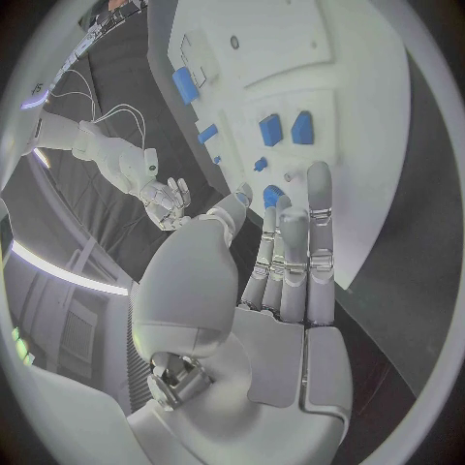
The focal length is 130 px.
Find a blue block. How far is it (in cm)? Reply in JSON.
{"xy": [270, 128], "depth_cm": 10.7}
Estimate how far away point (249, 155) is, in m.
0.204
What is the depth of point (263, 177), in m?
0.215
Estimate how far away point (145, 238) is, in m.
1.112
